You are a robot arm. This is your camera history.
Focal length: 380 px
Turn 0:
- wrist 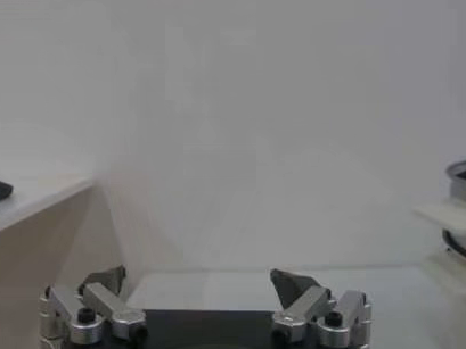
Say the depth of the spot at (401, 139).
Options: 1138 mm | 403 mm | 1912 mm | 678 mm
678 mm
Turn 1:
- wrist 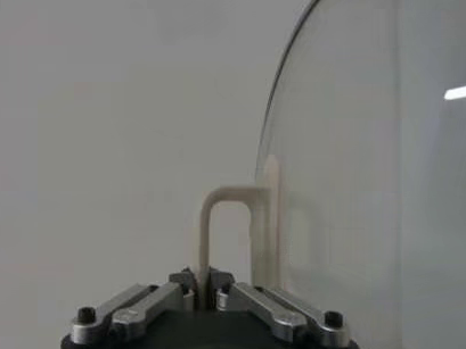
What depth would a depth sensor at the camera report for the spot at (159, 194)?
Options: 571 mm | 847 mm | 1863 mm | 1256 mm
571 mm
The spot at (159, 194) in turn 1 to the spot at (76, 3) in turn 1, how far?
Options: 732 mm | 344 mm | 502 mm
344 mm
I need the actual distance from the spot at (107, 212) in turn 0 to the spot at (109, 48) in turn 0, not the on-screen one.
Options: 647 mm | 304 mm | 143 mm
304 mm
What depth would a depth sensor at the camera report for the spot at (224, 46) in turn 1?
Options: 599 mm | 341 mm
599 mm
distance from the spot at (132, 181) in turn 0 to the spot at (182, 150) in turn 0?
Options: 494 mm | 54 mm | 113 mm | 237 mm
113 mm
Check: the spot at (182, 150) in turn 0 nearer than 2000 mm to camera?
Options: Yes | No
Yes
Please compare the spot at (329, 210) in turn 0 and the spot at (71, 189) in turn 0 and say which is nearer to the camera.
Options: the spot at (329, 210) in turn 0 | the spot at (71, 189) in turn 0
the spot at (71, 189) in turn 0
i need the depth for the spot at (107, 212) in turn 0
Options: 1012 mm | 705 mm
705 mm
